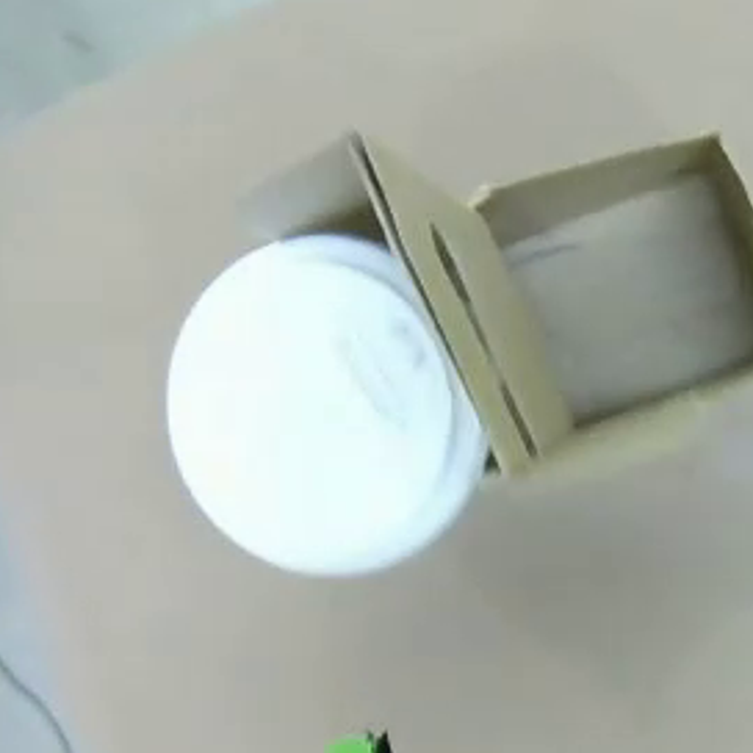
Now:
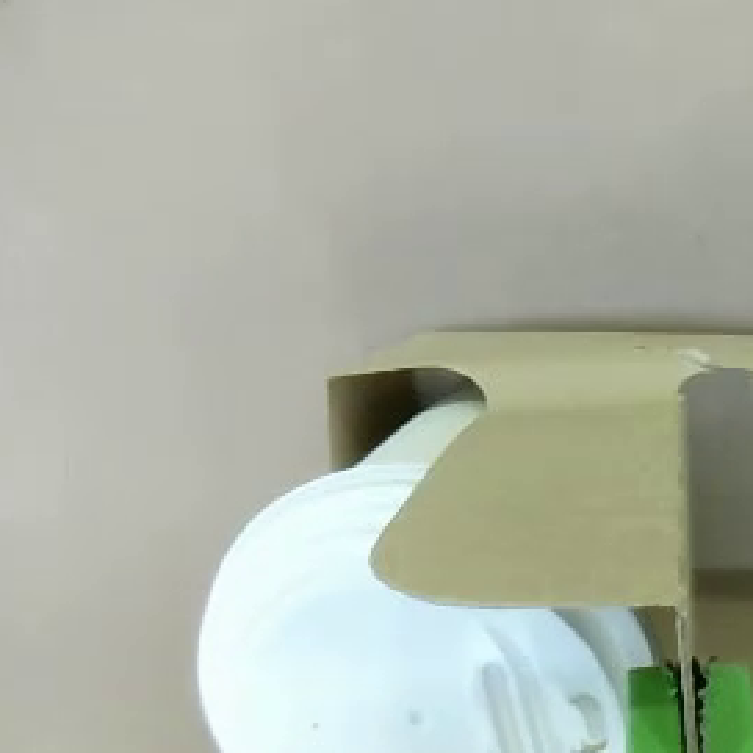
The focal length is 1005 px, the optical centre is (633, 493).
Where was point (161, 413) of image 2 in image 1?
out of view
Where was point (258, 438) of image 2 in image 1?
out of view
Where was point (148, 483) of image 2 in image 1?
out of view
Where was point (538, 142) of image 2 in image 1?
out of view
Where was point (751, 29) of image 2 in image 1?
out of view
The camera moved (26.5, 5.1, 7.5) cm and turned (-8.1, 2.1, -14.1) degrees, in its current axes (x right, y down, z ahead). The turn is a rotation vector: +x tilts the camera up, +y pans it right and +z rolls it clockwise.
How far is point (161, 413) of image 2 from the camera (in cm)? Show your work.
Same point in image 1: out of view, so can't triangulate
Depth by eye: about 36.7 cm
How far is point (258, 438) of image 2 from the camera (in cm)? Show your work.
Same point in image 1: out of view, so can't triangulate
Depth by eye: about 36.7 cm
